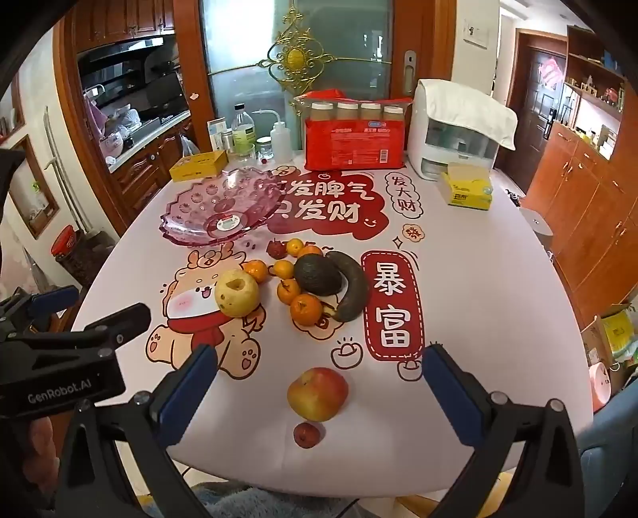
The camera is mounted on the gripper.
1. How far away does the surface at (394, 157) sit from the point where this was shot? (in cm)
It's 62.1 centimeters away.
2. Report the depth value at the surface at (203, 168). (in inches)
Maybe 25.3 inches.
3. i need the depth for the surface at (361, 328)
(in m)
It's about 0.346 meters away.
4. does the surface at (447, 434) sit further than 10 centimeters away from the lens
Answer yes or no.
Yes.
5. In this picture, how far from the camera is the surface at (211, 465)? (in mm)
Depth: 217 millimeters.
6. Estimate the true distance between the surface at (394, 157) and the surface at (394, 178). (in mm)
Roughly 71 millimeters in a straight line.
